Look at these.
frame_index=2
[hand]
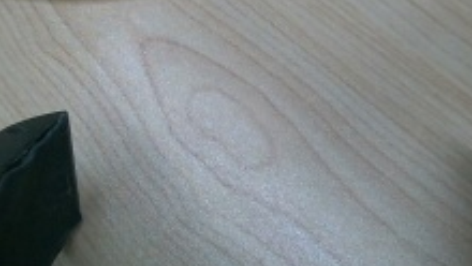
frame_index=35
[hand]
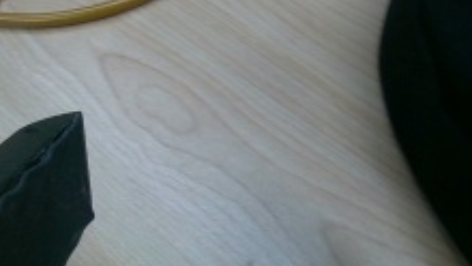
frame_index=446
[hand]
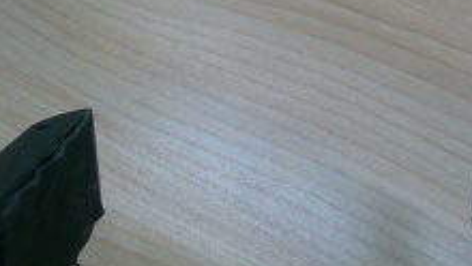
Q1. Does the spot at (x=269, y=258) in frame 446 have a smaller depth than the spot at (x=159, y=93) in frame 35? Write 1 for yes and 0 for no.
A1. 1

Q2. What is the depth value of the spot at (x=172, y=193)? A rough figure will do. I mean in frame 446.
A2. 6 inches

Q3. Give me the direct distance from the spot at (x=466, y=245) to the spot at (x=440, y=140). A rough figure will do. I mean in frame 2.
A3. 1 inch

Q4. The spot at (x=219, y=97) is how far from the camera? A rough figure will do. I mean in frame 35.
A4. 7 inches

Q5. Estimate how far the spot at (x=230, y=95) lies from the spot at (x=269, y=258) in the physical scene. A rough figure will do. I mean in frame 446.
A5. 2 inches

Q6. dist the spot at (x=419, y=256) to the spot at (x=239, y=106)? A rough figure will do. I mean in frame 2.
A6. 2 inches

